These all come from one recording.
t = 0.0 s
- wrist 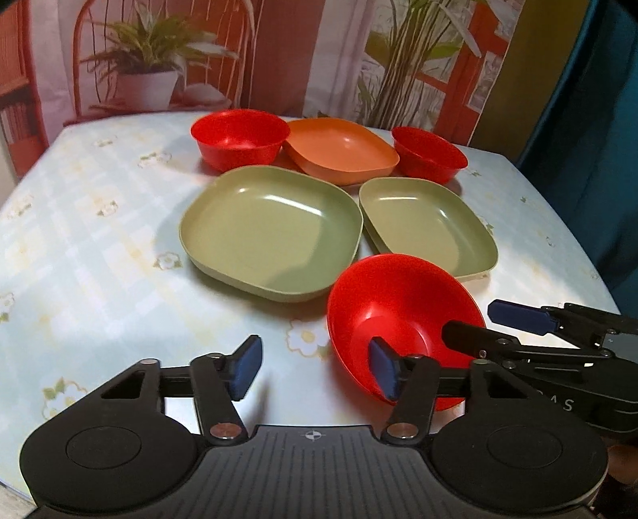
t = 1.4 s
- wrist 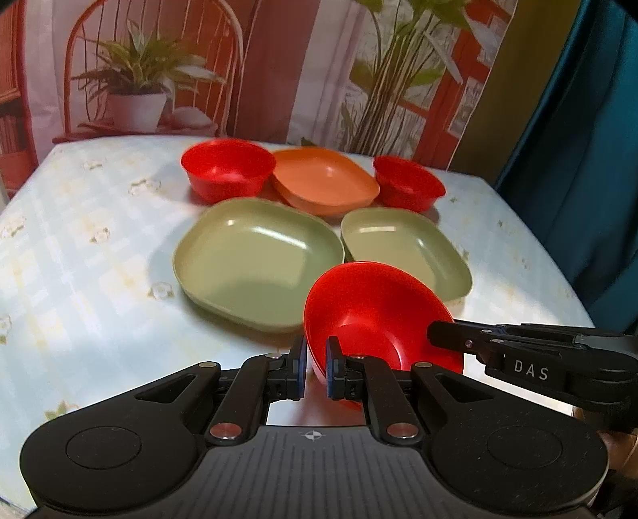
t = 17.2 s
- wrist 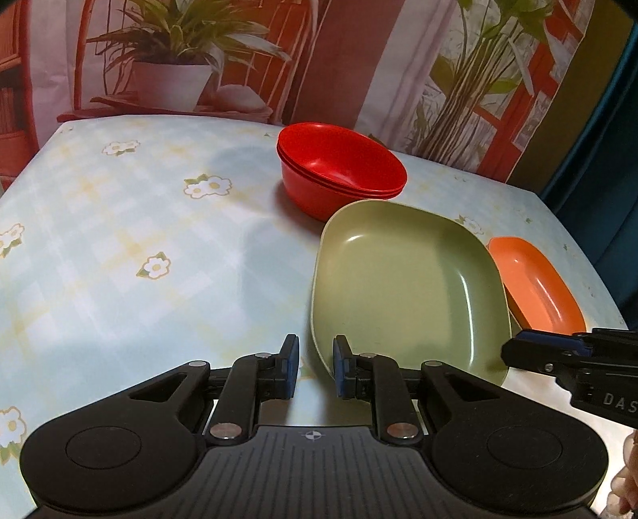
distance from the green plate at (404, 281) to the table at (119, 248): 8.7 inches
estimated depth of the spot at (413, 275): 9.0 inches
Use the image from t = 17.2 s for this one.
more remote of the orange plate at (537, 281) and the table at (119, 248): the orange plate
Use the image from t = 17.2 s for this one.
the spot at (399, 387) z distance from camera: 3.1 inches
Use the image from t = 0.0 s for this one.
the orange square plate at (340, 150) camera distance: 16.4 inches
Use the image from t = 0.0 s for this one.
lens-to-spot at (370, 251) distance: 11.4 inches
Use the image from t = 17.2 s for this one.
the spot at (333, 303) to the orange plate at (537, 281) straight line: 11.0 inches
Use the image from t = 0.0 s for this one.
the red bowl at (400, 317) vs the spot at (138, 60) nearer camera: the red bowl at (400, 317)
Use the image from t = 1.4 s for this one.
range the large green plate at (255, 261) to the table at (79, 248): 8.2 inches
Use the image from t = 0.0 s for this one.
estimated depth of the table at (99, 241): 9.5 inches
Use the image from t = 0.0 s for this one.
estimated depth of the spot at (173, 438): 2.0 inches
